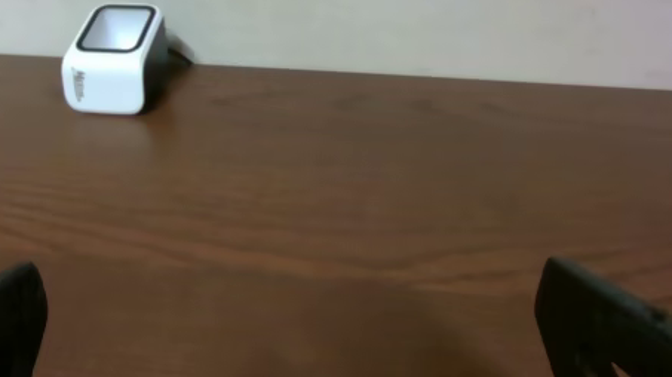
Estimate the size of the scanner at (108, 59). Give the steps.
Actual span ≈ 10.8 cm
Edges: (63, 59), (166, 59)
Span in pixels = 166 - 63 = 103 px
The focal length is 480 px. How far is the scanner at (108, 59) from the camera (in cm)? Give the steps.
Distance from the camera = focal length * actual span / span in pixels = 480 * 10.8 / 103 = 50.3 cm
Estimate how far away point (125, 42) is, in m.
0.504
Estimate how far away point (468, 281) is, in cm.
30.6
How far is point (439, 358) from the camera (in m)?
0.261
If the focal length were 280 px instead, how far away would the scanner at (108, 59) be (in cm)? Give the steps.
Distance from the camera = focal length * actual span / span in pixels = 280 * 10.8 / 103 = 29.4 cm
